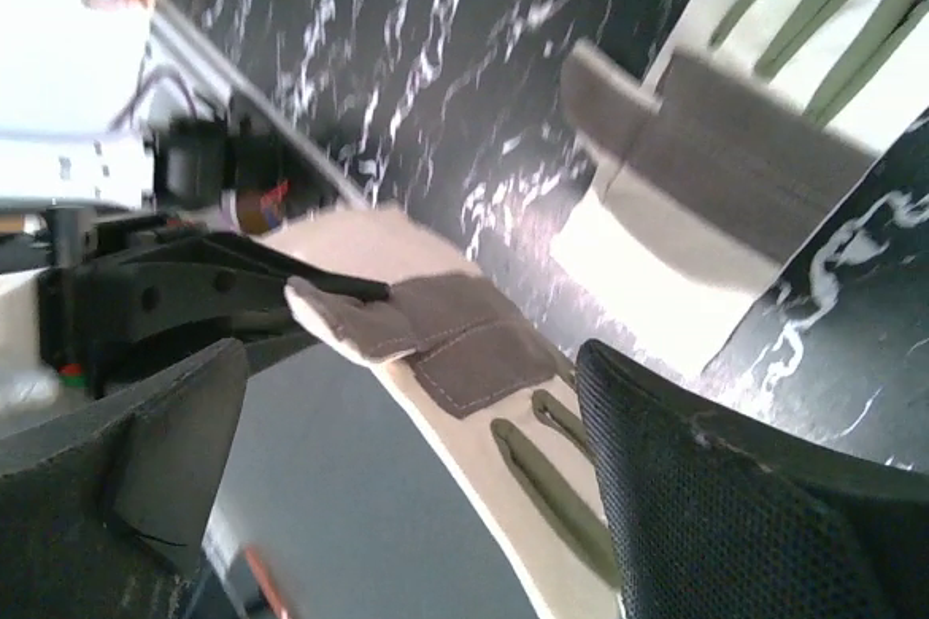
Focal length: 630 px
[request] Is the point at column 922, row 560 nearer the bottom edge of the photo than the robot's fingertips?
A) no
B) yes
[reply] B
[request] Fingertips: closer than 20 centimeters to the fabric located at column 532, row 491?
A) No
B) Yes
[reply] B
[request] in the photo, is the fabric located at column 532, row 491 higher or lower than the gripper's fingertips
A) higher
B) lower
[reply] B
